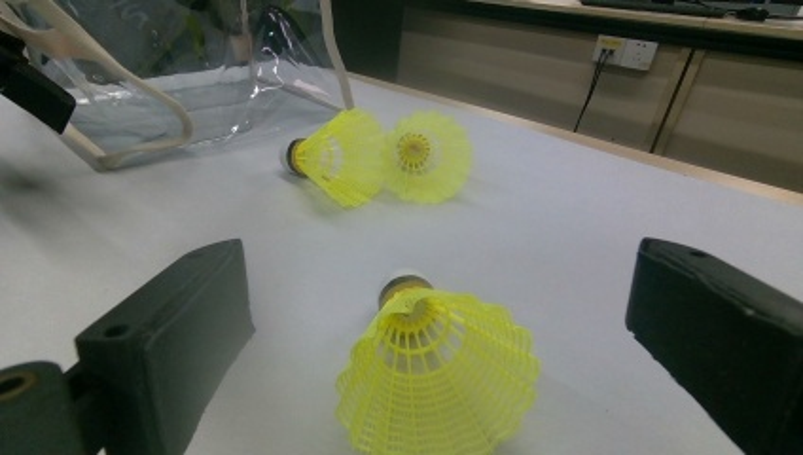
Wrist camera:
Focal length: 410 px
- the yellow shuttlecock at [336, 156]_width: 6 cm.
- depth reading for the yellow shuttlecock at [336, 156]: 29 cm.
- distance from the cream strap at [63, 42] to the wall socket at [633, 52]: 138 cm.
